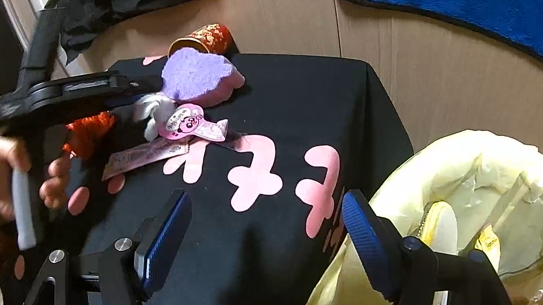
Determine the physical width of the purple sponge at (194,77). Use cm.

5.9

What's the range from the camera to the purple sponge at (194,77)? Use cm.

27.0

